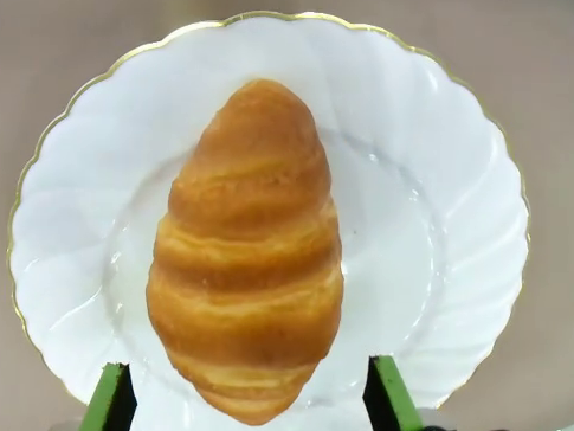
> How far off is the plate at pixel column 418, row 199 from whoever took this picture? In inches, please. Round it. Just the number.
6
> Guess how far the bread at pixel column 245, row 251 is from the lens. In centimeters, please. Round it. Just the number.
12
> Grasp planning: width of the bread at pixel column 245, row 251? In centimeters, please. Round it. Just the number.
6
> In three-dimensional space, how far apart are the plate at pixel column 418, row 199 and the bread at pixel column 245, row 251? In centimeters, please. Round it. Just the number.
7
